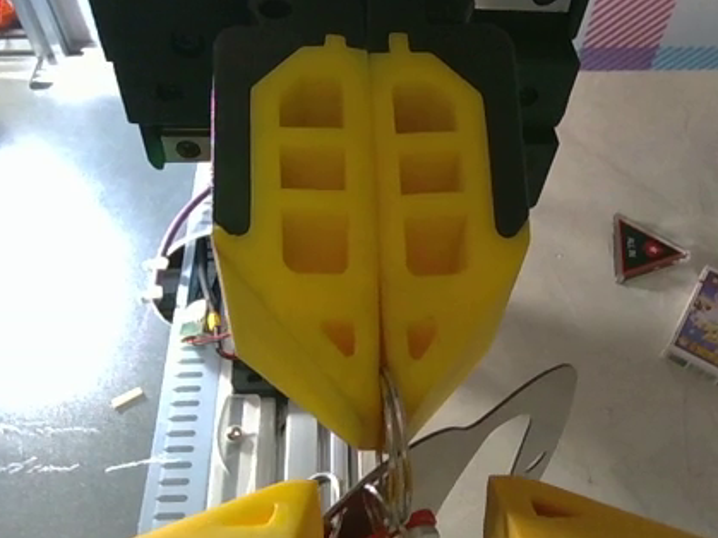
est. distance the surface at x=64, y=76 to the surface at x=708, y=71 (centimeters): 66.2
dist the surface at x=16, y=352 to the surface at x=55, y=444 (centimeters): 8.5
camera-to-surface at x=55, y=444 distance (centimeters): 45.4
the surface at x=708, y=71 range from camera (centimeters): 68.4
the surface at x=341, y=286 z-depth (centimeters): 10.2
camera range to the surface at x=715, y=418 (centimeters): 45.5
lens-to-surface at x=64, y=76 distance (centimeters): 68.4
